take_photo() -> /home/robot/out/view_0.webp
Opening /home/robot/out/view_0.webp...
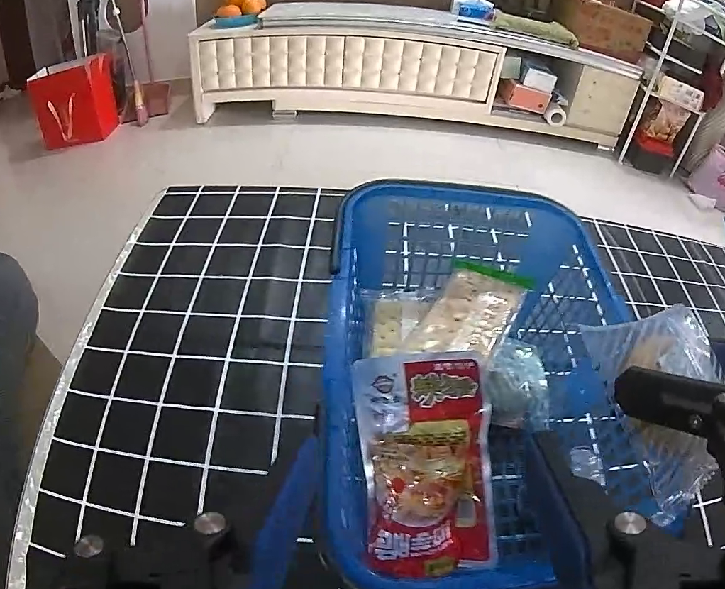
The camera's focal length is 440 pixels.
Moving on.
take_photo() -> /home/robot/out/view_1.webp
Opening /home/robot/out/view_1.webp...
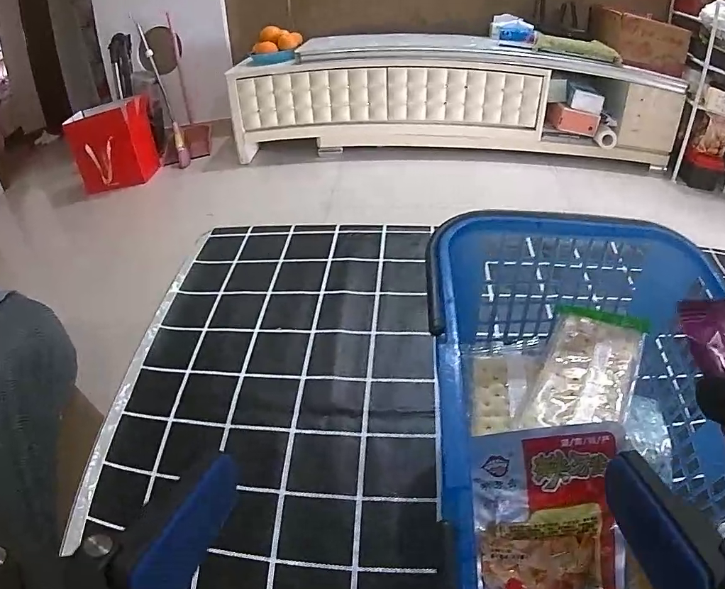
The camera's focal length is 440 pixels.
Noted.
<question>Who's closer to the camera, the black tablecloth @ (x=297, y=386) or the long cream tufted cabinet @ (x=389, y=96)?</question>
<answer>black tablecloth</answer>
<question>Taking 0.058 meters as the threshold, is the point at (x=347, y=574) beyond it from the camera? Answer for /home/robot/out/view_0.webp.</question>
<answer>yes</answer>
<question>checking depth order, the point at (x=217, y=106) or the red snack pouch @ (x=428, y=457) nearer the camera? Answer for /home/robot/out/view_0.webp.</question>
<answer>red snack pouch @ (x=428, y=457)</answer>
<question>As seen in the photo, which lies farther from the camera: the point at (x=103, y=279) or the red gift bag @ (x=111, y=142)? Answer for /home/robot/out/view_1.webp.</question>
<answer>red gift bag @ (x=111, y=142)</answer>
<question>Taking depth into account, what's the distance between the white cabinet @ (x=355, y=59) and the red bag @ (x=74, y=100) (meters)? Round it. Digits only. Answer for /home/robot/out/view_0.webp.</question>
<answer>1.2</answer>
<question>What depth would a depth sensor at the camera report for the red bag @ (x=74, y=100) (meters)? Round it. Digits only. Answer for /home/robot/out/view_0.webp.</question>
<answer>1.4</answer>
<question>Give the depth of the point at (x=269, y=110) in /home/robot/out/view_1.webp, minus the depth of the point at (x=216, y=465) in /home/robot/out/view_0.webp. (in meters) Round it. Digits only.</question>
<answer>1.2</answer>
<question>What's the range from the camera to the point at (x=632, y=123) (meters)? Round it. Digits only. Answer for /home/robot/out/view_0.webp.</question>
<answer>1.5</answer>
